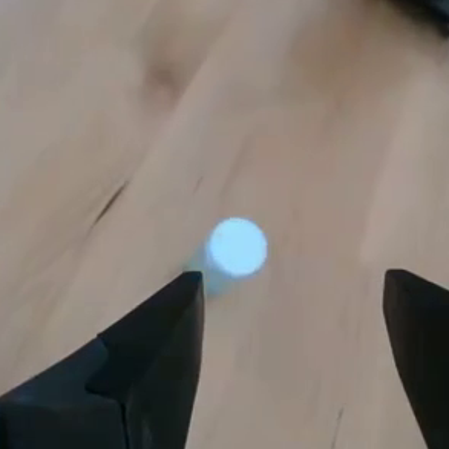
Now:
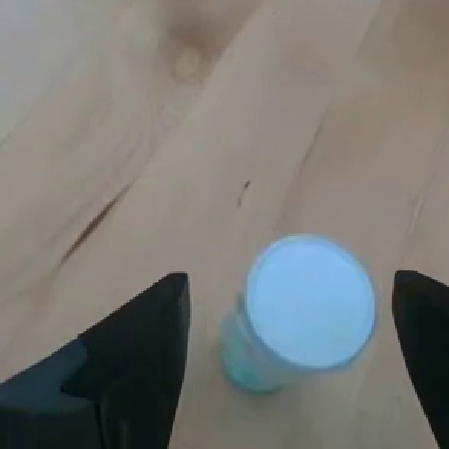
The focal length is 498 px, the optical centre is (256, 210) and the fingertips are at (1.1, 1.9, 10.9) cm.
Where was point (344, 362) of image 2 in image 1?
[256, 273]
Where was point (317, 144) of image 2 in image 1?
[244, 153]
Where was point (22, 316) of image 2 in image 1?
[62, 276]
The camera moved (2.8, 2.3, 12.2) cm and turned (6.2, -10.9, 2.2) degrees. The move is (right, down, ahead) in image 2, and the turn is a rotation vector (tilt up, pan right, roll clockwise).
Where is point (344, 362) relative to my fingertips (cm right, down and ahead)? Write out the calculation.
In image 1: (256, 273)
Lens distortion: small
Corrected for the turn = (256, 273) rotated by (-6.2, 10.9, -2.2) degrees = (357, 329)
Parallax in y = 329 - 362 = -33 px
Pixels from centre = 329 - 210 = 119 px
Depth = (focal length * move down - pixels from centre * move ahead) / parallax = (498 * 2.3 - 119 * 12.2) / (-33) = (1145.4 - 1451.8) / (-33) = -306.4 / (-33) = 9.3 cm
Right of the camera = (x - centre x) * depth / focal length = (344 - 256) * 9.3 / 498 = 1.6 cm
Down from the camera = (y - centre y) * depth / focal length = (362 - 210) * 9.3 / 498 = 2.8 cm
From the fingertips = (right, down, depth) - fingertips = (1.6, 2.8, 9.3) - (1.1, 1.9, 10.9) = (0.5, 0.9, -1.6) cm
Between the fingers? yes
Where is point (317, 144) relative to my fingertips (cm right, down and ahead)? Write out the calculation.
In image 1: (244, 153)
Lens distortion: small
Corrected for the turn = (244, 153) rotated by (-6.2, 10.9, -2.2) degrees = (338, 206)
Parallax in y = 206 - 144 = 62 px
Pixels from centre = 206 - 210 = -4 px
Depth = (focal length * move down - pixels from centre * move ahead) / parallax = (498 * 2.3 - (-4) * 12.2) / 62 = (1145.4 - (-48.8)) / 62 = 1194.2 / 62 = 19.3 cm
Right of the camera = (x - centre x) * depth / focal length = (317 - 256) * 19.3 / 498 = 2.4 cm
Down from the camera = (y - centre y) * depth / focal length = (144 - 210) * 19.3 / 498 = -2.6 cm
From the fingertips = (right, down, depth) - fingertips = (2.4, -2.6, 19.3) - (1.1, 1.9, 10.9) = (1.3, -4.5, 8.4) cm
Between the fingers? no
